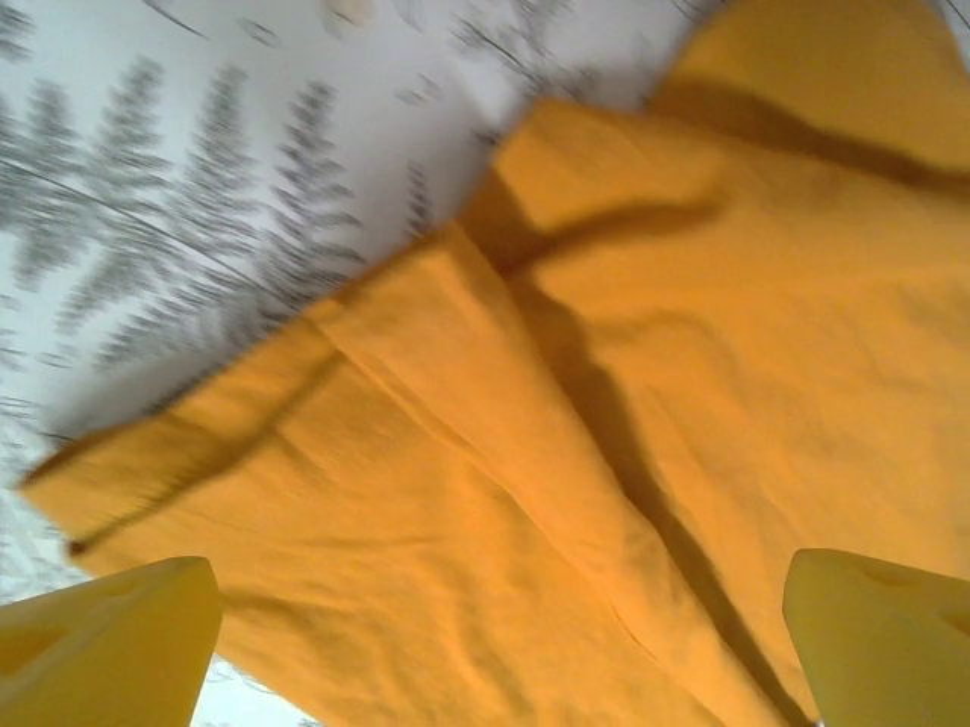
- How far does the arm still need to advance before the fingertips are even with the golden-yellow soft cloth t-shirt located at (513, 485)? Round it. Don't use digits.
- seven centimetres
